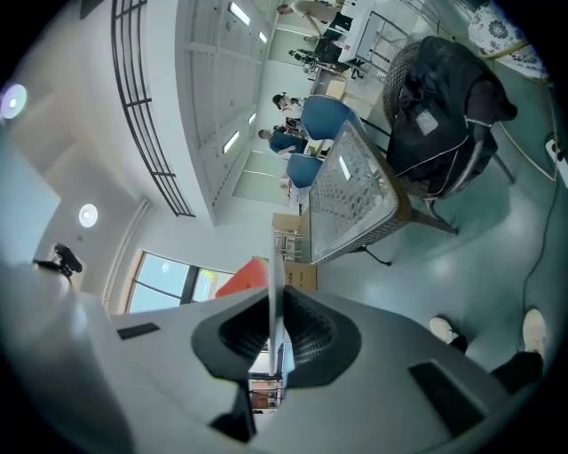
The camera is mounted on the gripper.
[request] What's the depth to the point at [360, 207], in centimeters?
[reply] 48.3 cm
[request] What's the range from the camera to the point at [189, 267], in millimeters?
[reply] 3408 mm
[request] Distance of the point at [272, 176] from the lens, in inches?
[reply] 222.7 in
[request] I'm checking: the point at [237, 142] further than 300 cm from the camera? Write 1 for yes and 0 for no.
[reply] 1
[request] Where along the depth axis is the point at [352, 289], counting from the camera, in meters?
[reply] 1.152 m
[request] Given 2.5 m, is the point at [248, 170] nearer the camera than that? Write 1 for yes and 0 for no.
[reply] 0
